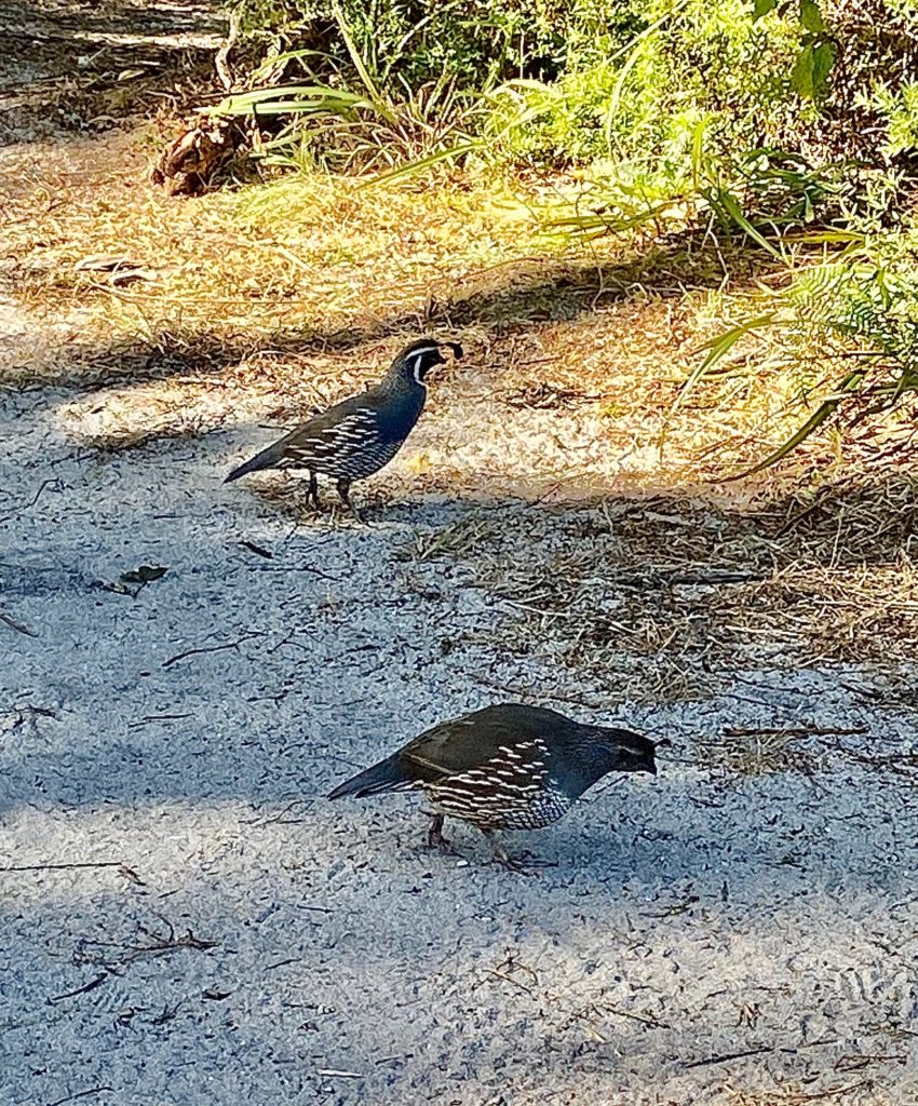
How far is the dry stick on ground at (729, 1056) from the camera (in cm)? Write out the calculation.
Edge pixels: (685, 1064), (773, 1048)
Real span ≈ 18.0 cm
Apparent span = √((773 − 685)² + (1064 − 1048)²) = 89 px
Focal length ≈ 1670 px
Depth = focal length × real span / apparent span = 1670 × 18.0 / 89 = 337.8 cm
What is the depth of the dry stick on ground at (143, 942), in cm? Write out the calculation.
Edge pixels: (73, 960), (218, 942)
Real span ≈ 32.4 cm
Apparent span = √((218 − 73)² + (960 − 942)²) = 146 px
Depth = focal length × real span / apparent span = 1670 × 32.4 / 146 = 370.6 cm
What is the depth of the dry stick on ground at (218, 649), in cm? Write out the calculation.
Edge pixels: (162, 663), (263, 633)
Real span ≈ 31.3 cm
Apparent span = √((263 − 162)² + (663 − 633)²) = 105 px
Depth = focal length × real span / apparent span = 1670 × 31.3 / 105 = 497.8 cm
